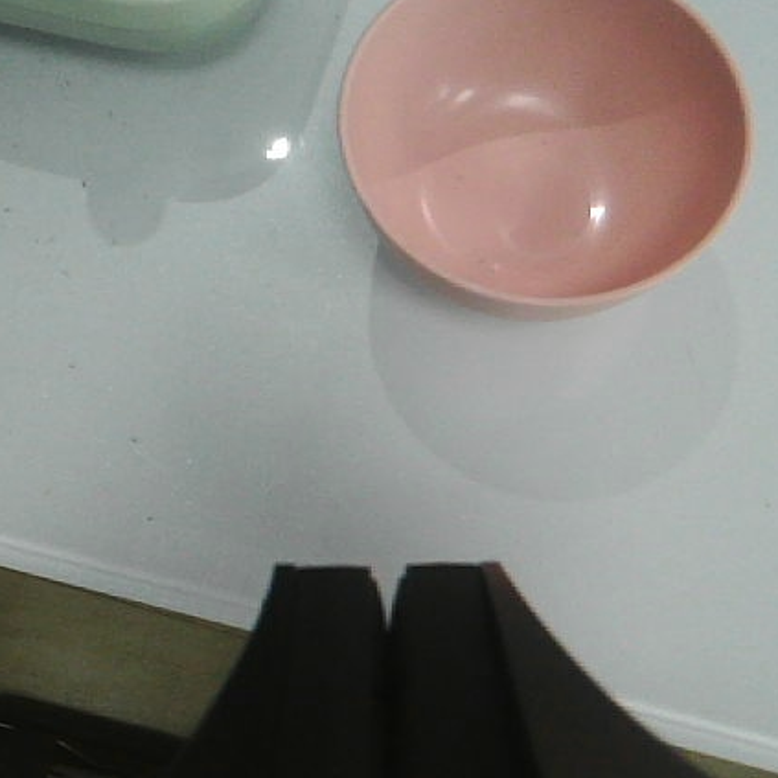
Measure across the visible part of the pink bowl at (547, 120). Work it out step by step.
True size ≈ 13.1 cm
Edge pixels: (343, 139), (749, 139)
Size in the image = 749 - 343 = 406 px
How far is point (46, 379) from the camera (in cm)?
33.2
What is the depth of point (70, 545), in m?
0.314
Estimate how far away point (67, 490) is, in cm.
31.9
